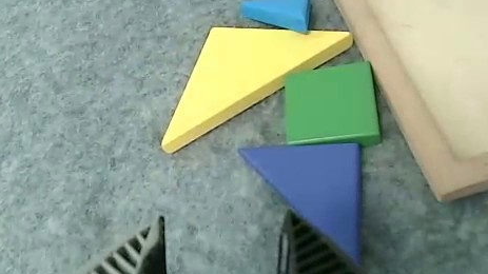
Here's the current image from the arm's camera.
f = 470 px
In the camera's view, should the gripper head right or left to get from the yellow triangle located at x=242, y=65 to the green square?
Answer:
Right.
Does a leftward nudge carry the green square away from the centre or toward the centre of the image?
Answer:
Toward the centre.
